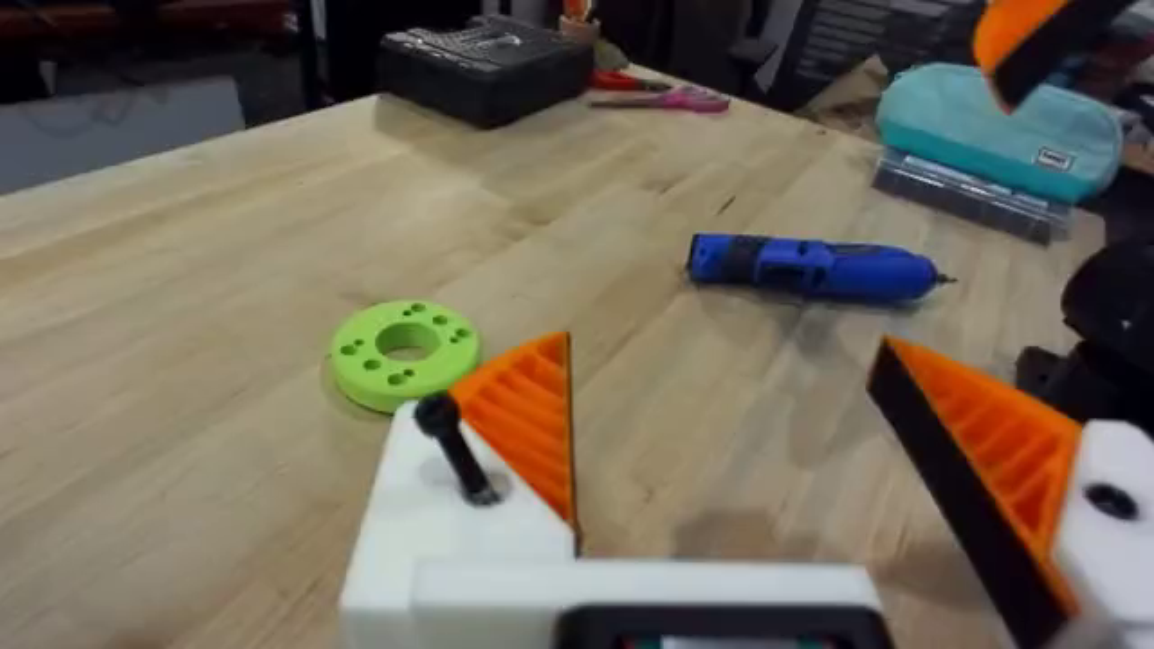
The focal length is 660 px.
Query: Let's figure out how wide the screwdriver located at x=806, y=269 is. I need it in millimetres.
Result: 46 millimetres.
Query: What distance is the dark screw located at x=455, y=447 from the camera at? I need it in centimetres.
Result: 12.7 centimetres.
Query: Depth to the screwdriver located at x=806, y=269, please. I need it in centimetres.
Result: 52.0 centimetres.
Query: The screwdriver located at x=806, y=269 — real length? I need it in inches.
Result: 8.9 inches.
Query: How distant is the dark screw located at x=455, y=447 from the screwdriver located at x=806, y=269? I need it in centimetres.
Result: 45.0 centimetres.
